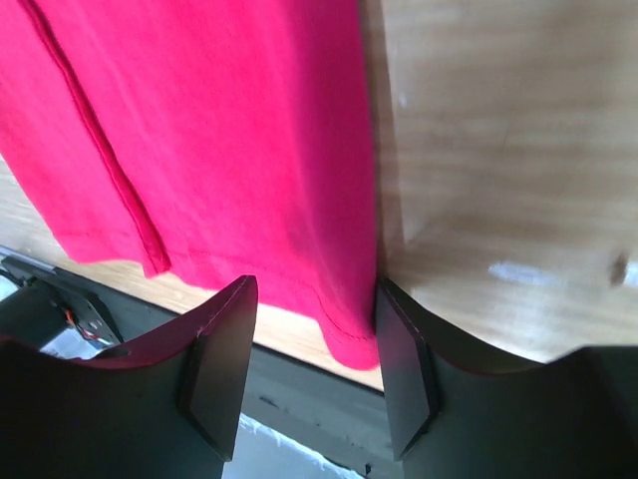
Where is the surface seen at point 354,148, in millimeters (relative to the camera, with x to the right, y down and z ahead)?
(10, -26, 113)

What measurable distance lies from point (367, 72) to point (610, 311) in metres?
0.09

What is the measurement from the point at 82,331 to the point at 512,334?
1.471ft

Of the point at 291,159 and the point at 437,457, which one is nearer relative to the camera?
the point at 437,457

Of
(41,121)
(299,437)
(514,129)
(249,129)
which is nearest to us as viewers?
(514,129)

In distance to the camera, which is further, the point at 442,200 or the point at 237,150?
the point at 237,150

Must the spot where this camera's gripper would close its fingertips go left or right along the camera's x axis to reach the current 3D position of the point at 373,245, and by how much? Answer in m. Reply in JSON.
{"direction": "right", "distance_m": 0.021}

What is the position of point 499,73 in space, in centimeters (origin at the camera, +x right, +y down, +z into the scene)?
(4.0, -3.7, 8.6)

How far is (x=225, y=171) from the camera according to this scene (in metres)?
0.15

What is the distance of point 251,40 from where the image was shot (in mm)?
112

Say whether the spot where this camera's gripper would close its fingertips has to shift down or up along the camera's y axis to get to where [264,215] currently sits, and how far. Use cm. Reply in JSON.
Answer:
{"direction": "up", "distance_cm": 2.8}

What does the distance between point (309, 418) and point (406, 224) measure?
0.19m

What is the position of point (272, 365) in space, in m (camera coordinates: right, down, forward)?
(-0.030, 0.079, 0.244)

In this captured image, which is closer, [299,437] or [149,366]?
[149,366]

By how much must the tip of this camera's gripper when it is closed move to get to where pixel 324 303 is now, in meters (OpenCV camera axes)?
(0.004, 0.009, 0.013)

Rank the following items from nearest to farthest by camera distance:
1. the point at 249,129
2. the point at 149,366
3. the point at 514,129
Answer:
the point at 149,366 → the point at 514,129 → the point at 249,129

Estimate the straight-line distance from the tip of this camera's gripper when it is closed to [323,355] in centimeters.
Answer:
7.3

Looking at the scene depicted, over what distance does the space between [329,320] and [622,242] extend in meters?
0.11

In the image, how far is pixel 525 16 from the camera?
78mm

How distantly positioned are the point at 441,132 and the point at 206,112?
0.274 feet

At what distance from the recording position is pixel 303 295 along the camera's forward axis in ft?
0.58

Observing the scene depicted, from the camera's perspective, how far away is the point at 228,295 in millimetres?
118

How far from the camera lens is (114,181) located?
194 mm

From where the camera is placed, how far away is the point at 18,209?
0.33 meters

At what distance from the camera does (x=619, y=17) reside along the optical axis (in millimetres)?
71

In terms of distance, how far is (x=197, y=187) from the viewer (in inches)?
6.54
